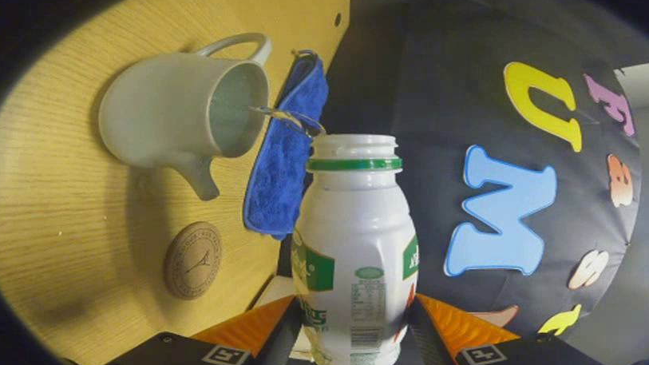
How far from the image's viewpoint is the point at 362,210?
0.098 m

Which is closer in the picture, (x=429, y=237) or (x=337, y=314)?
(x=337, y=314)

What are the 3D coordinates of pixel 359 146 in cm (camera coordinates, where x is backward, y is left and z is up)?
(-10.0, -1.4, 1.7)

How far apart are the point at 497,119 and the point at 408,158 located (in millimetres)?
313

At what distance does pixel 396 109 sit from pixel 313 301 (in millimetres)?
519

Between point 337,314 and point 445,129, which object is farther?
point 445,129

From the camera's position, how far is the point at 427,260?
489 millimetres

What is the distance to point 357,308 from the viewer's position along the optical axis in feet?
0.320

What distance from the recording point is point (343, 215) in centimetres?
9.8

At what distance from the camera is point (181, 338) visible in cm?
6.4

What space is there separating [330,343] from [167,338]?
0.090 meters

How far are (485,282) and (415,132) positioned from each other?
1.554 feet

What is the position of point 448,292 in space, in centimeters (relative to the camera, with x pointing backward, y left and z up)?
(-47.9, -30.7, -29.7)

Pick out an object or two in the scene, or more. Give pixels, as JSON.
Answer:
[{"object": "table", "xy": [66, 232]}, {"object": "water bottle", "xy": [356, 250]}, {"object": "teapot", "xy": [179, 117]}]

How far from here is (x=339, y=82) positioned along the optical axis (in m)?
0.538

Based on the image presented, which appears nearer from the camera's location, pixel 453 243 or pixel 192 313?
pixel 192 313

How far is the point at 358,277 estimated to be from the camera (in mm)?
95

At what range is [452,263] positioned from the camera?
483 mm
